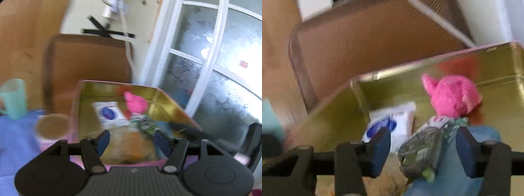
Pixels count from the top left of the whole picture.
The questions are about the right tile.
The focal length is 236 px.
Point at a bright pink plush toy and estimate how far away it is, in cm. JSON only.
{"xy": [452, 96], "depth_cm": 30.6}
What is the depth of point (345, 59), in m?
0.460
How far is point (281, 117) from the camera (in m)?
0.500
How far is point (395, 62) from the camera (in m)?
0.472
